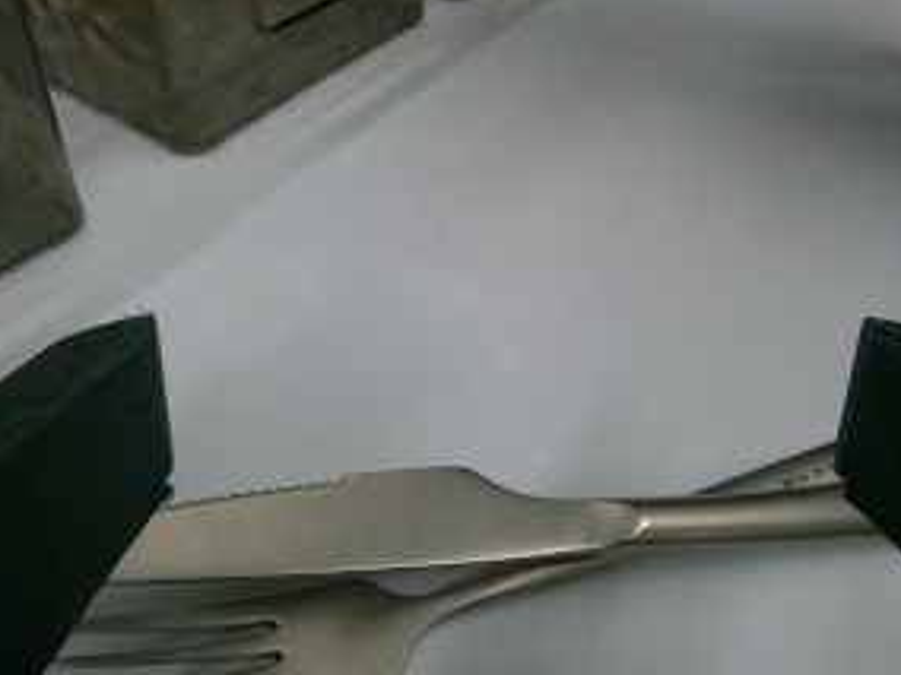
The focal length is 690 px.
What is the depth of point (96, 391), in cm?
7.1
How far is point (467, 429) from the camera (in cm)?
17.3
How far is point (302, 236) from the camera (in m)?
0.214
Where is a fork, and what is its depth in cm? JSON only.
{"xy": [334, 629], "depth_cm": 13.5}
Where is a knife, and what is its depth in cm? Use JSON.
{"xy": [410, 518], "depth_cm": 13.7}
